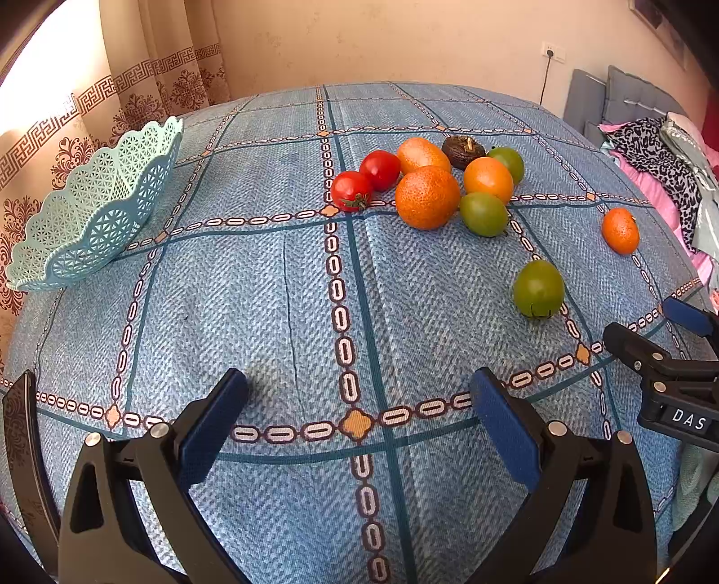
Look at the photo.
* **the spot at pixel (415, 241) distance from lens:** 6 inches
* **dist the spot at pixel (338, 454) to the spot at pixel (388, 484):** 1 inch
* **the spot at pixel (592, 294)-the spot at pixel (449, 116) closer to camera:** the spot at pixel (592, 294)
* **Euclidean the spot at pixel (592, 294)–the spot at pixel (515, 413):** 5 inches
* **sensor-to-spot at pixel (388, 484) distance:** 3 inches
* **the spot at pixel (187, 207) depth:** 7 inches
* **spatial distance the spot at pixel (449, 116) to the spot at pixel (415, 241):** 9 inches
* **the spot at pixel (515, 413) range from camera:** 3 inches
